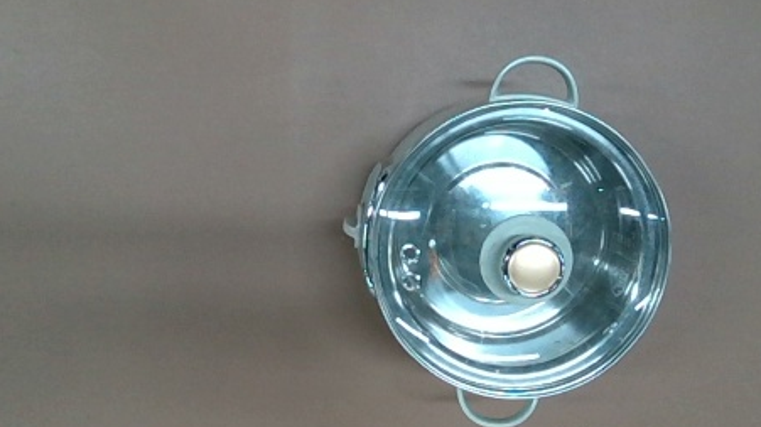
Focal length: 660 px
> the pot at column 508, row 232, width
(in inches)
Roughly 9.6in
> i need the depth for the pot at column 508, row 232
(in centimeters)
Roughly 48.6cm
